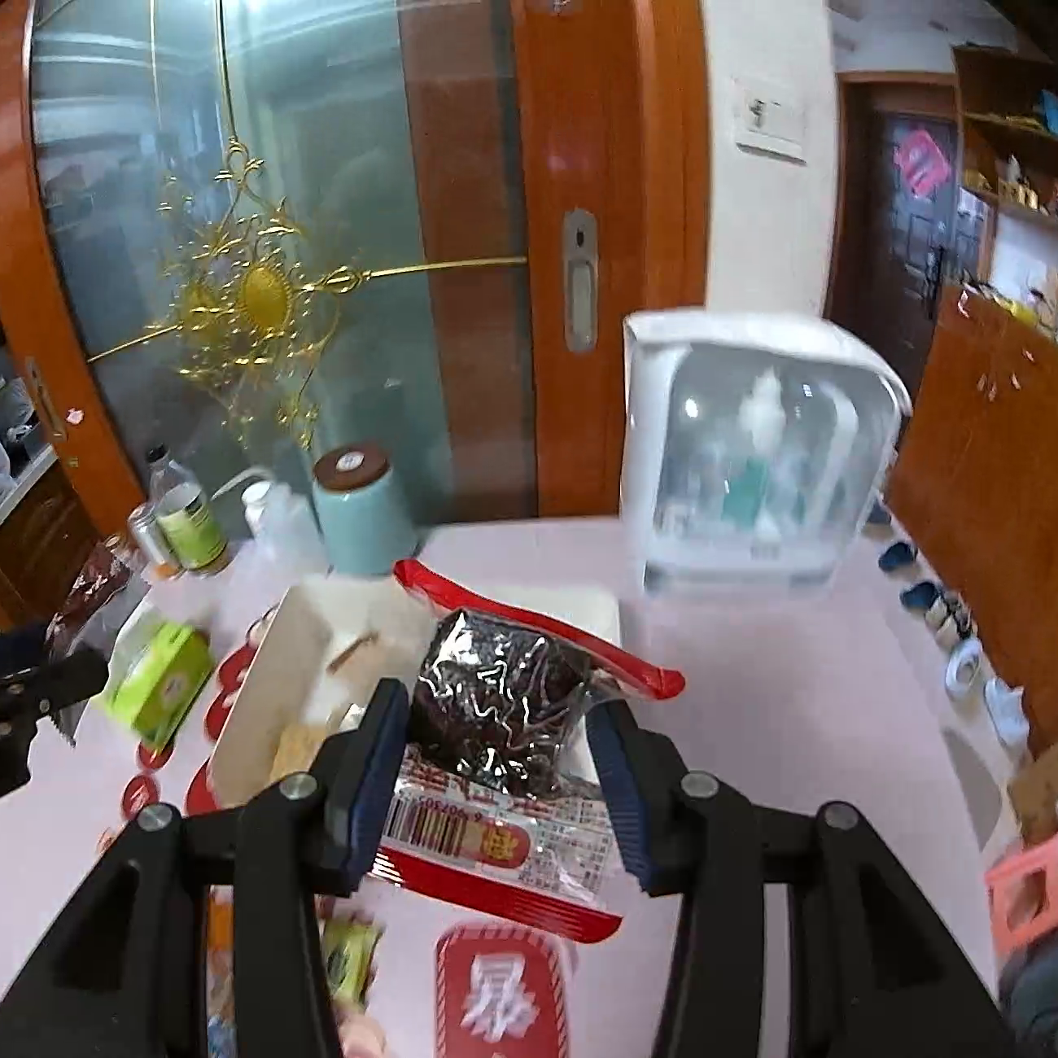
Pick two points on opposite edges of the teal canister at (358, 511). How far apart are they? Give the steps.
True size: about 10.1 cm
Opposite edges: (320, 523), (405, 498)
Size in pixels = sqrt((405 - 320)^2 + (523 - 498)^2) = 89 px
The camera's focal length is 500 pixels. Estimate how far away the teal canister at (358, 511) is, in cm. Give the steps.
Depth = focal length * true size / size in pixels = 500 * 10.1 / 89 = 56.7 cm
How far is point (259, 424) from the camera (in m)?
0.596
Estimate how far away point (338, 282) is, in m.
0.465
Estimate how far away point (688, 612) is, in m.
0.517
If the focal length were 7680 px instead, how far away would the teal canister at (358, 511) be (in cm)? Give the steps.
Depth = focal length * true size / size in pixels = 7680 * 10.1 / 89 = 871.6 cm
